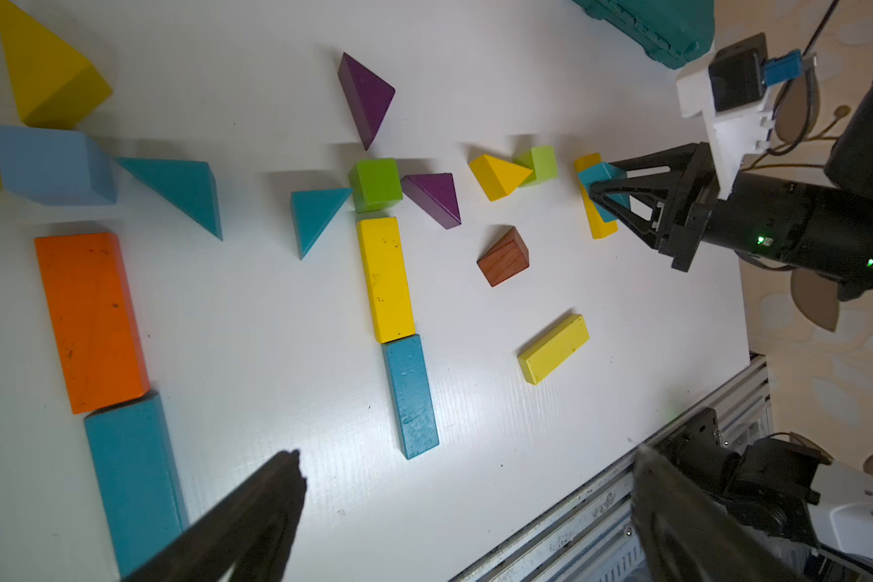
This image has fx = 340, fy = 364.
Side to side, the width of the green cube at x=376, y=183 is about 1.3 inches.
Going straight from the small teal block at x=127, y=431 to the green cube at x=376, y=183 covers 7.8 inches.
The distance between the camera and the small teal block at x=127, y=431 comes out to 7.4 inches.
